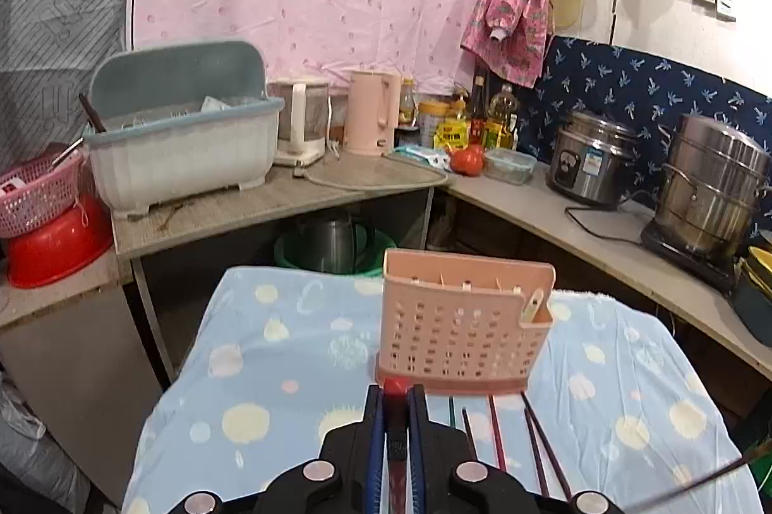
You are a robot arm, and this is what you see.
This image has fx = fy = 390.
Would the dish rack located at <180, 137> be left of centre in a horizontally flipped copy of this image? -> no
If the arm was aimed at the rice cooker but stopped at the pink kettle, on which side of its target did it miss, right or left? -> left
Does hugging the right side of the frame give less or more clearance from the rice cooker than hugging the left side? -> less
If only the left half of the picture were kept, would the part of the steel steamer pot located at <711, 182> be cropped out? -> yes
